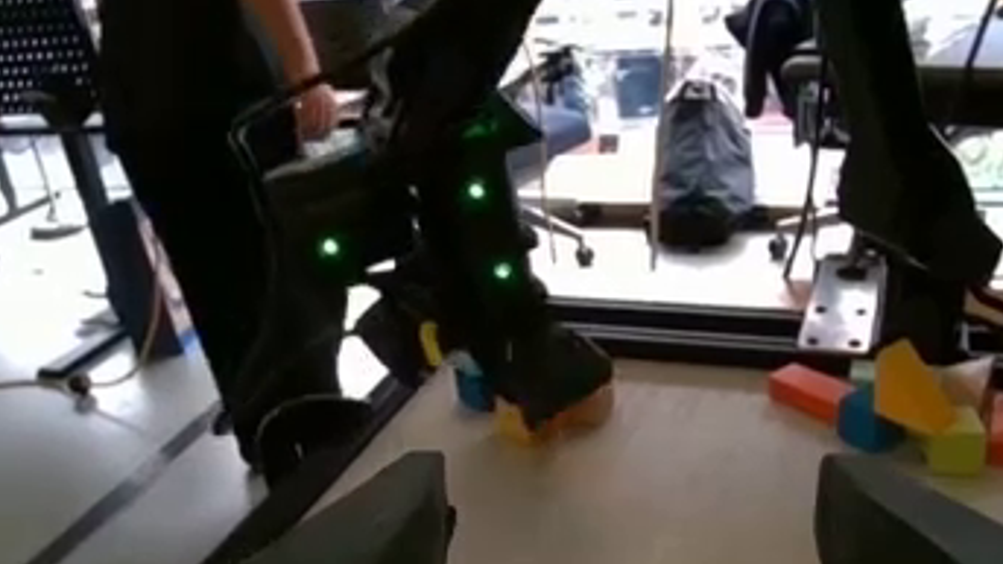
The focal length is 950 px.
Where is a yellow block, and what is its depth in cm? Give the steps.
Position in the image: (910, 398)
Opposite edges: (877, 359), (940, 432)
Apparent span = sqrt((940 - 877)**2 + (432 - 359)**2) = 96 px
Actual span ~ 5.8 cm
Distance = focal length * actual span / apparent span = 950 * 5.8 / 96 = 57.4 cm
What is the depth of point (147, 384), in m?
2.85
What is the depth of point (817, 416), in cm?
64.2
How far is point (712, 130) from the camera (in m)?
3.32
